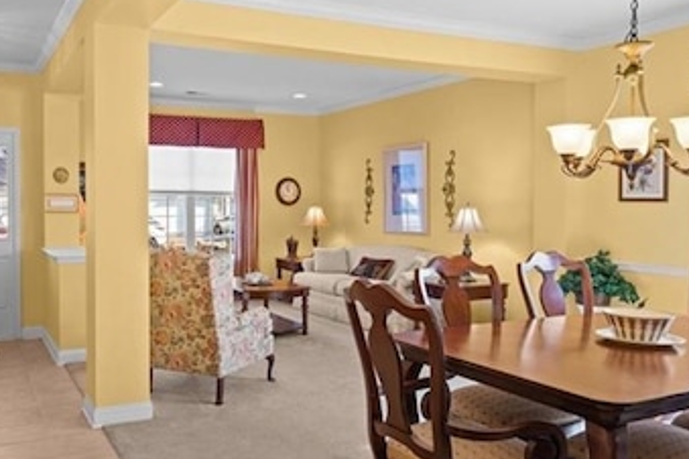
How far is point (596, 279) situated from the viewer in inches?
208

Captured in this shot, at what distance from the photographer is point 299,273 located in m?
8.63

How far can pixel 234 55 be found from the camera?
6.15 meters

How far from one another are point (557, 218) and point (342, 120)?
3.96 m

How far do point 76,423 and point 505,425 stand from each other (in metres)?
2.50

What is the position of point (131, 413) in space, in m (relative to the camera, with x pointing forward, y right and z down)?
(3.91, -1.27, 1.10)

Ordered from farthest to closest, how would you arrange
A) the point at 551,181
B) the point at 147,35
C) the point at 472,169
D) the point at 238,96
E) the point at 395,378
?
the point at 238,96 → the point at 472,169 → the point at 551,181 → the point at 147,35 → the point at 395,378

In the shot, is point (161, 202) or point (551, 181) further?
point (161, 202)

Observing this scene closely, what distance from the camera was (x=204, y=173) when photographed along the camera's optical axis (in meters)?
8.83

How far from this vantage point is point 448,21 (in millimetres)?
5047

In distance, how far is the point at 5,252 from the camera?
5.96m

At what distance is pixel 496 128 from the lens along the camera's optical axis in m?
6.73

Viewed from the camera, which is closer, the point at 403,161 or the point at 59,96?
the point at 59,96

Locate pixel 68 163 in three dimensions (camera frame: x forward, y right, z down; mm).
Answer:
(6052, -2529, -609)

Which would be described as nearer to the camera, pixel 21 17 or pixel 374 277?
pixel 21 17

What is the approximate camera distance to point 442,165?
7441 mm

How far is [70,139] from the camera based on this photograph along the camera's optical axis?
20.0 feet

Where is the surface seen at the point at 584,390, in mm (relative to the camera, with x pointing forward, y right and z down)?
(2117, 695, 480)

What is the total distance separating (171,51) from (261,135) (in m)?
3.04

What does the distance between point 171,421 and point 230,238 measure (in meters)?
5.18

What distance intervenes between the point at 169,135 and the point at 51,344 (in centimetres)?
351

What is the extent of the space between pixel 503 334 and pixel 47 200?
445 centimetres

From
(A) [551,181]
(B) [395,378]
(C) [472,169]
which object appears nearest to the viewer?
(B) [395,378]
